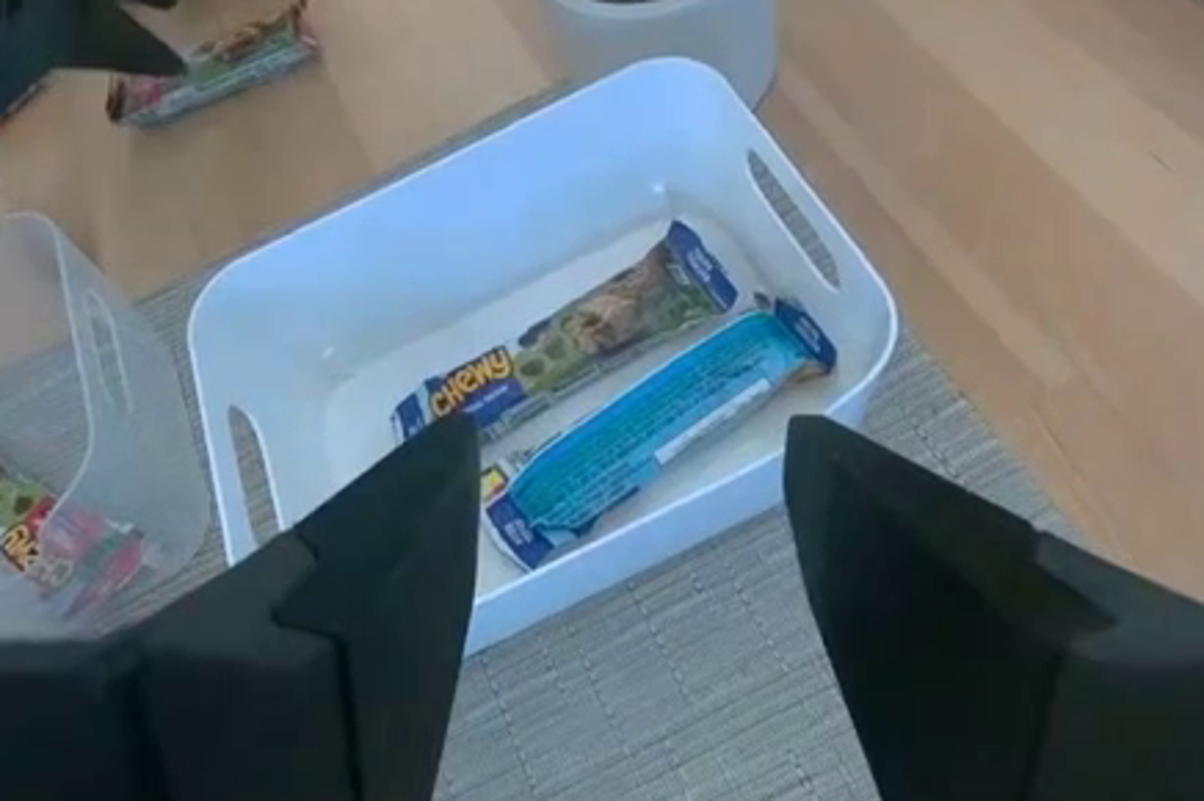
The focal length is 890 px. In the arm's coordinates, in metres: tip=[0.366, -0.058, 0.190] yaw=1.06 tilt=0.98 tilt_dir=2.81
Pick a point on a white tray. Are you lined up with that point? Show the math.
White tray: pixel (272, 319)
Going straight down, the gripper lands at: (765, 728)
Gap right in the picture ≈ -0.152 m
Gap up in the picture ≈ 0.133 m
Picture right, in the arm's axes = (cos(yaw), sin(yaw)) = (cos(1.06), sin(1.06)) = (0.489, 0.872)
Picture up, in the arm's axes = (-sin(yaw), cos(yaw)) = (-0.872, 0.489)
Move = gap right · picture right + gap up · picture up = -0.152 · (0.489, 0.872) + 0.133 · (-0.872, 0.489) = (-0.190, -0.068) m
New position = tip + move = (0.366, -0.058) + (-0.190, -0.068) = (0.176, -0.126) m
Distance to move = √((-0.190)² + (-0.068)²) = 0.202 m
Lined up (within 0.02 m)? 0.202 ≥ 0.02, so no
